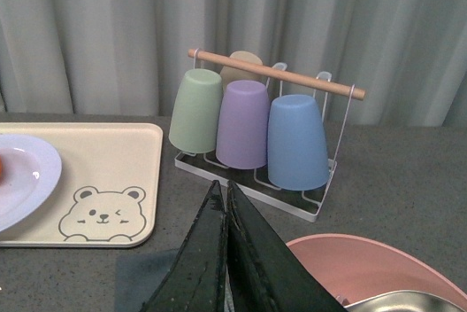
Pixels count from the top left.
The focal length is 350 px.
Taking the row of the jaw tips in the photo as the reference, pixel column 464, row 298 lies below it.
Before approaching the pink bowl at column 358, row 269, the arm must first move 16 cm right and 23 cm down.
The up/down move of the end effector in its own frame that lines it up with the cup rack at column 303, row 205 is 29 cm down.
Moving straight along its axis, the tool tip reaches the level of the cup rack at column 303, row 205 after 28 cm.
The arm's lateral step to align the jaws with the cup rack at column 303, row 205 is 16 cm right.
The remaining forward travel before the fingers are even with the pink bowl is 14 cm.
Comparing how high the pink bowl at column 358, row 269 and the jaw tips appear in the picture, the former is lower.
